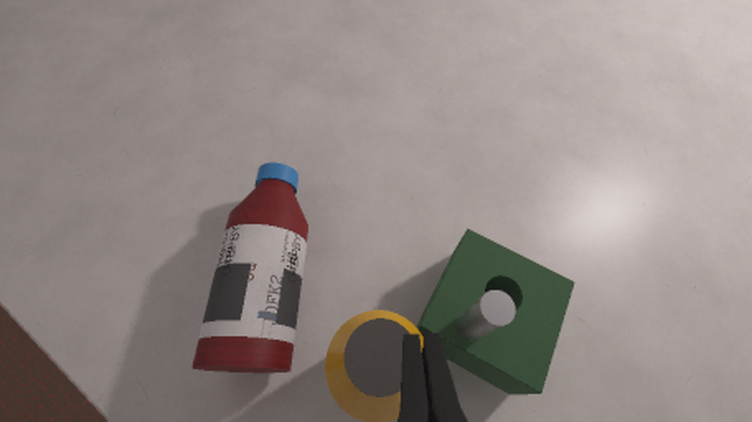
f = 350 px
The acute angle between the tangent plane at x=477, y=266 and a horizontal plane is 0 deg.
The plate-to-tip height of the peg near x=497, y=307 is 49 mm.
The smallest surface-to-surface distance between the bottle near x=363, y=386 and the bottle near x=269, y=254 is 25 mm.
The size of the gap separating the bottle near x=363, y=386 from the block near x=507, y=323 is 8 mm.
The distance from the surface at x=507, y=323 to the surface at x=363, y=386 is 70 mm.
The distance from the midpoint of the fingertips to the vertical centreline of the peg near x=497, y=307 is 47 mm.
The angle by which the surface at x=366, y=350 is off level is 0 deg.
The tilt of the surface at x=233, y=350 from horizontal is 3 deg.
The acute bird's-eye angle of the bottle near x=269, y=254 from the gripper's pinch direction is 88 deg.
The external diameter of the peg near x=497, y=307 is 17 mm.
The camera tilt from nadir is 28 deg.
